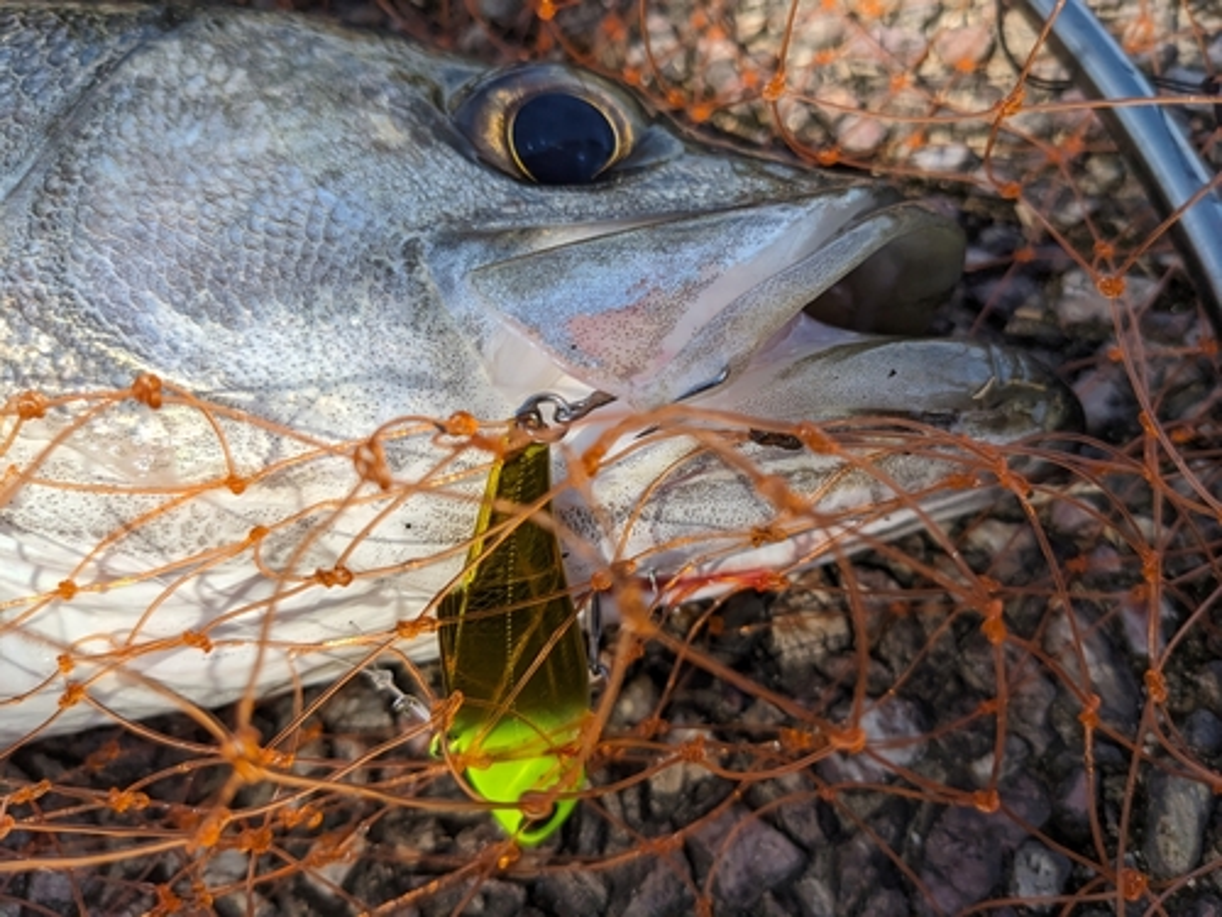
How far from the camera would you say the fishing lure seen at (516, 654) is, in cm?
Somewhere near 24.9 cm.

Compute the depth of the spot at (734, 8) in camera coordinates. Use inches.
The camera is 12.9 in from the spot at (734, 8).

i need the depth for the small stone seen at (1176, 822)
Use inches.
10.5 in or so.

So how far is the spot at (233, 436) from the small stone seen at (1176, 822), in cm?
Around 16.1 cm, point to point.

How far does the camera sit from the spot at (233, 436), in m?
The camera is 0.228 m from the spot at (233, 436).

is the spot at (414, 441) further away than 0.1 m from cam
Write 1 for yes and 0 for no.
1

